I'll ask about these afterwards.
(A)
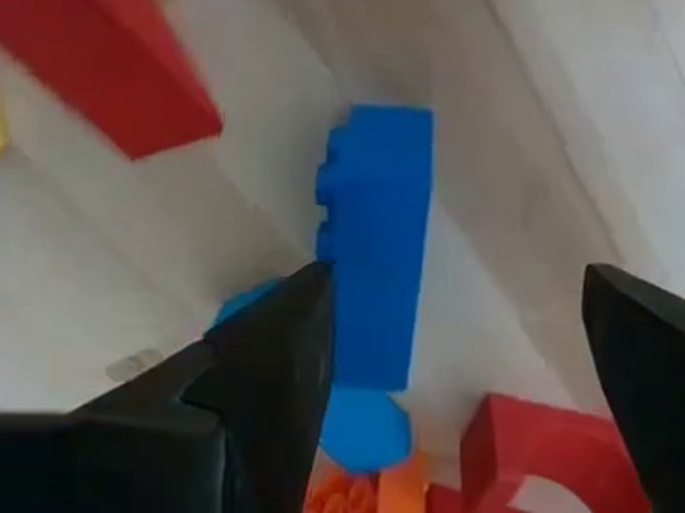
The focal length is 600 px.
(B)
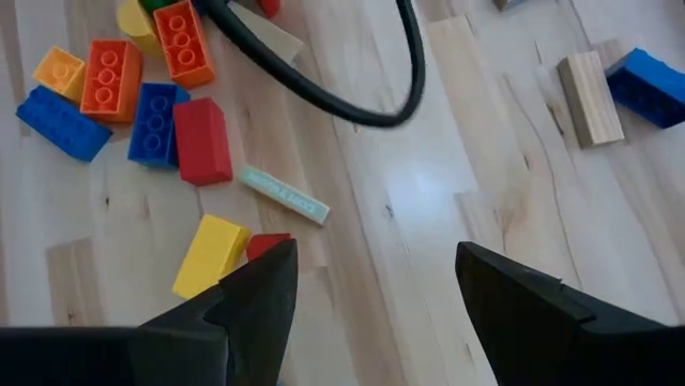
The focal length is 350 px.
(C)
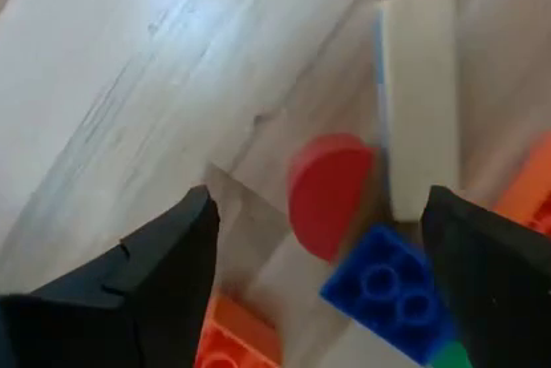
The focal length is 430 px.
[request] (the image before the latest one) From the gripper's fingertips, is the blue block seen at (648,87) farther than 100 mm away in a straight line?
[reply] Yes.
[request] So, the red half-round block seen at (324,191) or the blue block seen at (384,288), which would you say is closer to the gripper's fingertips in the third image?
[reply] red half-round block
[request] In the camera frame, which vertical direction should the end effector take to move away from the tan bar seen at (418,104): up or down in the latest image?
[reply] down
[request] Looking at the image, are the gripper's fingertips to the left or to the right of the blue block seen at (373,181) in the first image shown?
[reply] right
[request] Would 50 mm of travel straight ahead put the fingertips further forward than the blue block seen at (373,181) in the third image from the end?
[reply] Yes.
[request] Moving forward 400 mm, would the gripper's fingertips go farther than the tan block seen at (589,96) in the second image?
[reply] Yes.
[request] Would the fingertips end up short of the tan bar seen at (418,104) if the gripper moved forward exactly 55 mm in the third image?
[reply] No.
